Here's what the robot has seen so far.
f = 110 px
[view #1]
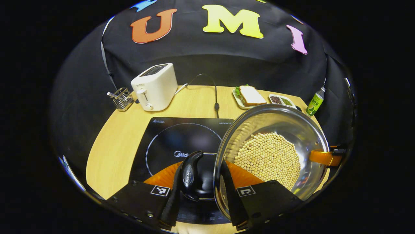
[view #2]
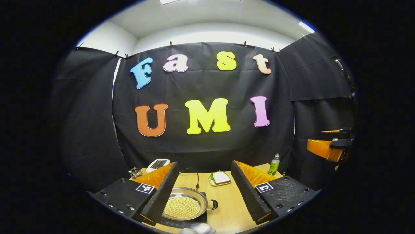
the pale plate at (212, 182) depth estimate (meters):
0.567
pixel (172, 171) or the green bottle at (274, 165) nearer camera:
pixel (172, 171)
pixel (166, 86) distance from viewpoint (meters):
0.746
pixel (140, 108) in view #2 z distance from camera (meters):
0.724
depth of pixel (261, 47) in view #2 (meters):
0.797
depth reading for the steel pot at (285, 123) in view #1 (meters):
0.194
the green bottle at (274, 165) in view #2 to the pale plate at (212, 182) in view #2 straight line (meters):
0.420
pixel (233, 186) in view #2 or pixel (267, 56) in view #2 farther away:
pixel (267, 56) in view #2
